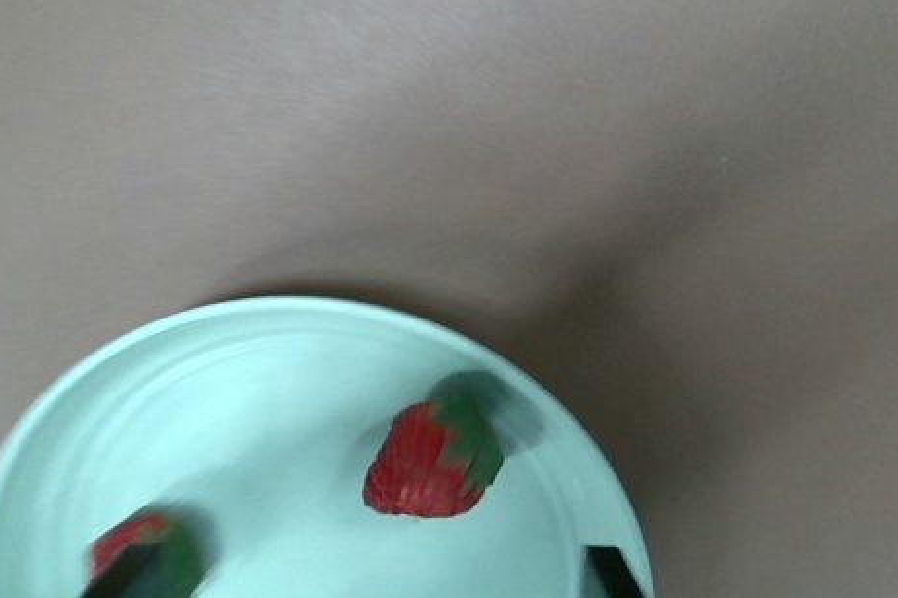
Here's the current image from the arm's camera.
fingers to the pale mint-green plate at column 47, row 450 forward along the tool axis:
5.4 cm
